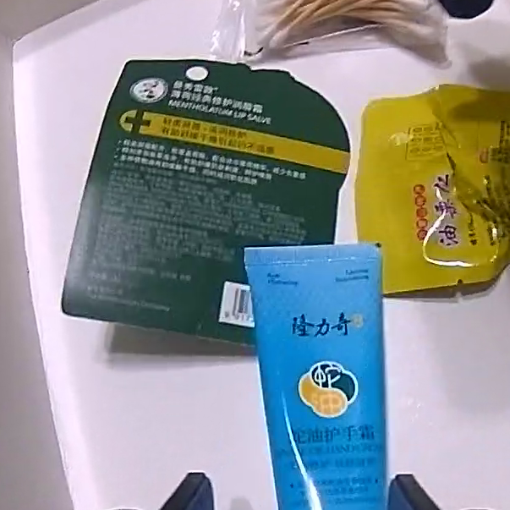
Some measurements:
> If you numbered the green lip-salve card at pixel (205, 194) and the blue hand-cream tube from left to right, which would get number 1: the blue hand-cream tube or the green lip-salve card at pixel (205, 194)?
The green lip-salve card.
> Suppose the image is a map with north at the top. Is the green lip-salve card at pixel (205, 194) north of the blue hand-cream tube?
Yes.
